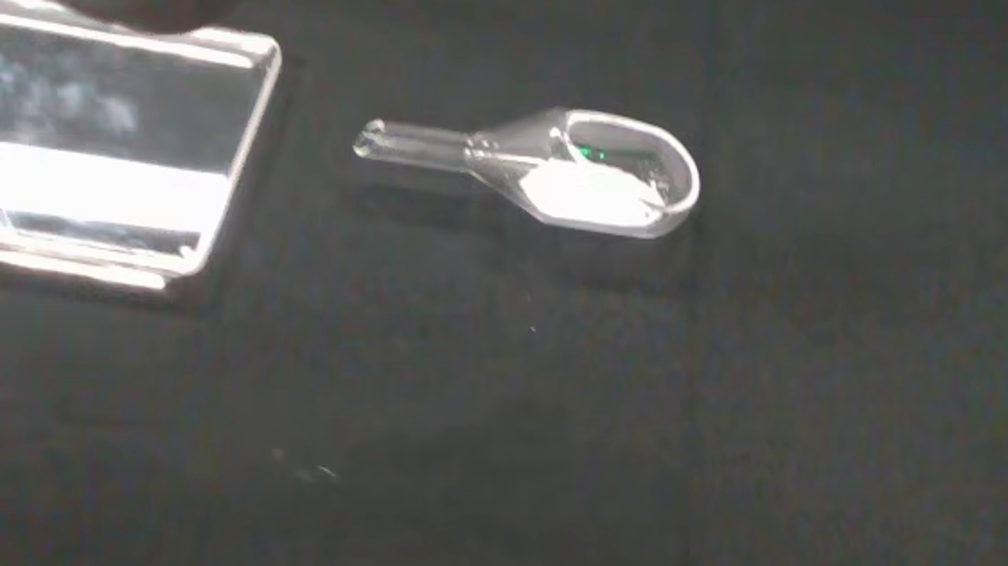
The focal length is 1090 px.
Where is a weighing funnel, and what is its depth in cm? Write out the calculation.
Pixel: (575, 171)
Edges: (357, 138), (699, 187)
Apparent span = √((699 - 357)² + (187 - 138)²) = 345 px
Actual span ≈ 11.1 cm
Depth = focal length · actual span / apparent span = 1090 · 11.1 / 345 = 35.1 cm
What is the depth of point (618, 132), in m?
0.355
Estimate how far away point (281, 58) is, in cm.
37.1
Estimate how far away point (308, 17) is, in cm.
38.3
